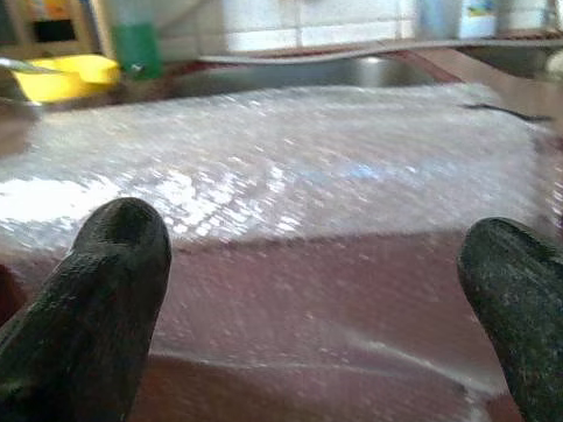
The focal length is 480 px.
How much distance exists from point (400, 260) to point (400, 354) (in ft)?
0.43

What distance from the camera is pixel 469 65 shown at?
678mm

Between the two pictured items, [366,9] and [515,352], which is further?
[366,9]

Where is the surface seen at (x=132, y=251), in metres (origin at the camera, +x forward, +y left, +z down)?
(0.083, 0.026, 0.007)

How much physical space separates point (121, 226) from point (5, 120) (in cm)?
61.1

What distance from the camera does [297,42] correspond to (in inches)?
35.47

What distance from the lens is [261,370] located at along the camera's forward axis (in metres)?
0.53

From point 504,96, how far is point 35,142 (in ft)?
1.64

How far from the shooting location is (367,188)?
389mm

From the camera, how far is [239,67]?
834 mm

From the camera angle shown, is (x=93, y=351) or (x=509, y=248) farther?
(x=509, y=248)

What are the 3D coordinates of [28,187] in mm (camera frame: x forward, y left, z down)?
(393, 208, -20)

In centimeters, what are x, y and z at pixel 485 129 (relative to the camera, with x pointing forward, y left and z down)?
(40.3, -17.5, -7.0)

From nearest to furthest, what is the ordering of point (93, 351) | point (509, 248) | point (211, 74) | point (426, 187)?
point (93, 351), point (509, 248), point (426, 187), point (211, 74)

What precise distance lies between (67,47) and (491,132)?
2.047 ft

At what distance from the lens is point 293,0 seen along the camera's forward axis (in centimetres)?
86.7

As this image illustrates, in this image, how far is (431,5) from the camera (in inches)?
30.74

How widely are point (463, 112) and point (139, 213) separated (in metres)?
0.41

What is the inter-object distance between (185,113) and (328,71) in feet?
1.37

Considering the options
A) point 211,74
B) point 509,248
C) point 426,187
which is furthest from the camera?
point 211,74

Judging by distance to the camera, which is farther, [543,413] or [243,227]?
[243,227]

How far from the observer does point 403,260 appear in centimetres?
41.1

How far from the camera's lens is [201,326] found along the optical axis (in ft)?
1.58
